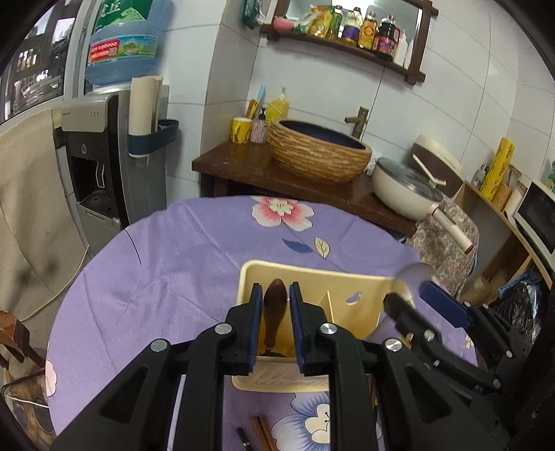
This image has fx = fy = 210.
For pixel 386,132 versus pixel 288,155, the deeper object is pixel 386,132.
From the viewpoint of this photo, pixel 152,296 is 25 cm away.
The real-world distance between pixel 386,132 and pixel 368,117 is approximately 11 cm.
Of pixel 451,286 and pixel 159,84, the lower depth value goes to pixel 159,84.
In the real scene, pixel 159,84 and pixel 288,155 are separated by 45 cm, point to point.
The actual distance between pixel 451,286 and pixel 220,173 is close to 106 cm.
Pixel 368,117 has a depth from the camera of 83 cm.
From where the picture was taken, pixel 220,173 is about 64 cm away.
